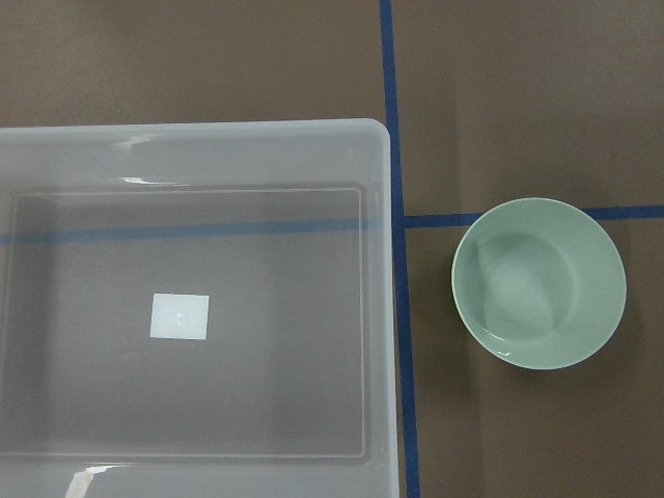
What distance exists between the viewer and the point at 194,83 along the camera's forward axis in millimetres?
409

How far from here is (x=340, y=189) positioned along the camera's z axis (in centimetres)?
39.0

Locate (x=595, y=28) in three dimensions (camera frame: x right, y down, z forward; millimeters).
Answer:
(219, -187, 401)

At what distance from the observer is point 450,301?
1.235ft

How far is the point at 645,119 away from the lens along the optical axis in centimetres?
38.9

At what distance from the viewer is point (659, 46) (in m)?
0.397

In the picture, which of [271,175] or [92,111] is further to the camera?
[92,111]

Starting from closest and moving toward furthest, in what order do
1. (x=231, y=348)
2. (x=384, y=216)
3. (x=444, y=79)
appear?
(x=384, y=216), (x=231, y=348), (x=444, y=79)

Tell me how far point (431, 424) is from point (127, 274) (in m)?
0.265

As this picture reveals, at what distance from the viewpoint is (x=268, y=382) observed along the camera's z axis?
0.371m

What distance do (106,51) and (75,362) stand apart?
26.3 cm

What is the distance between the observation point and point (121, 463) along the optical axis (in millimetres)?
367

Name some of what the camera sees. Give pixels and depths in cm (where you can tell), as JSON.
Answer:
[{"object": "counter", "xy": [208, 52], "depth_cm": 41.2}, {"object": "mint-green bowl", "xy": [538, 282], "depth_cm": 37.6}, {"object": "box", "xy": [381, 310]}]

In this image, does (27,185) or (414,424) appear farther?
(27,185)

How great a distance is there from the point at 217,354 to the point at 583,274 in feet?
0.944

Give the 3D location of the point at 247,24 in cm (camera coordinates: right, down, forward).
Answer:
(-7.3, -19.5, 41.4)

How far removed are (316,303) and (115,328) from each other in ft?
0.527

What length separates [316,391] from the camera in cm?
36.9
